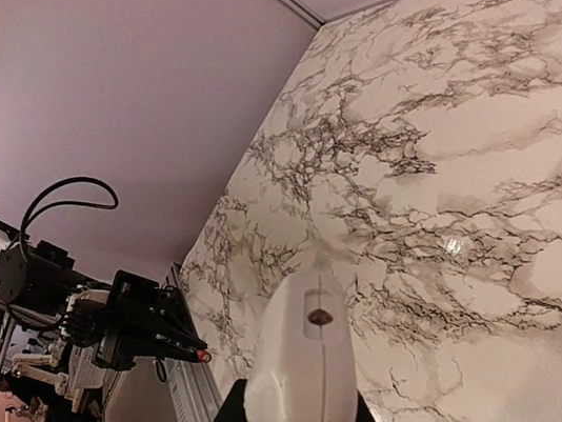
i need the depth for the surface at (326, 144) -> 21.2 inches
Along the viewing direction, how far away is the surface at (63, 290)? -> 12.6 inches
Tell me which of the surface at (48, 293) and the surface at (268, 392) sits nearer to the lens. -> the surface at (268, 392)
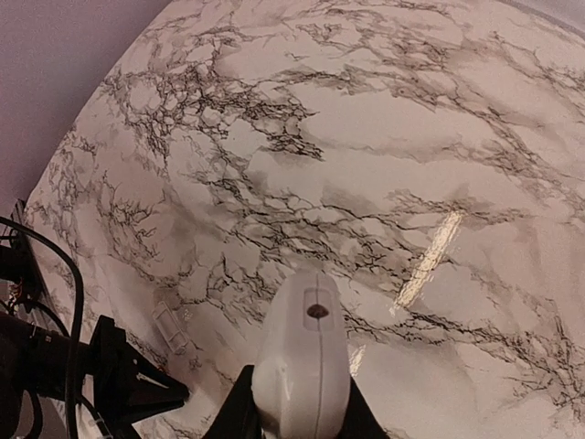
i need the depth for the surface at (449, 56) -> 11.0 inches
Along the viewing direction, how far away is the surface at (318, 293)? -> 3.3 inches
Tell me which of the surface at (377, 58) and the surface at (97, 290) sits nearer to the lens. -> the surface at (377, 58)
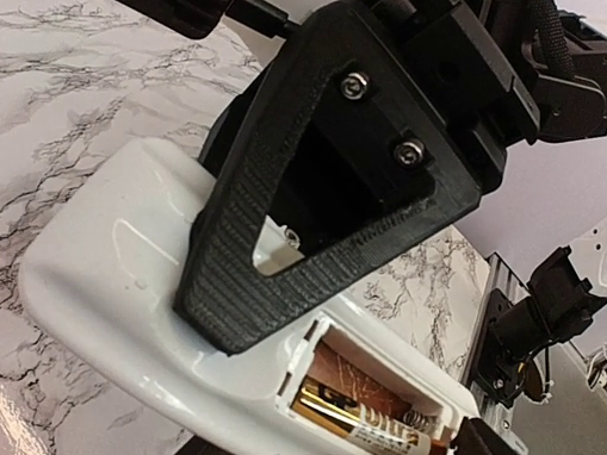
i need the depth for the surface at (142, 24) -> 18.6 inches
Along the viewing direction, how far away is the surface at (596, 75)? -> 6.1 inches
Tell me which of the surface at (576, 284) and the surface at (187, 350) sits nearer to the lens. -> the surface at (187, 350)
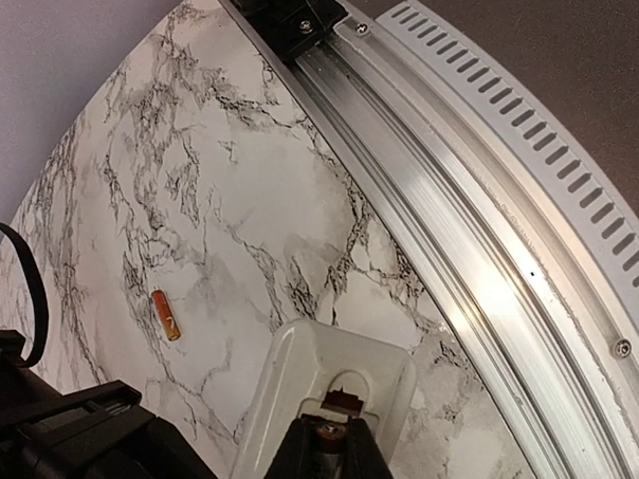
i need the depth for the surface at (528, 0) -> 7.6 inches
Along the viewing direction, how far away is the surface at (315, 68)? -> 10.1 inches
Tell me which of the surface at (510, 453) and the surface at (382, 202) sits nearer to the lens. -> the surface at (510, 453)
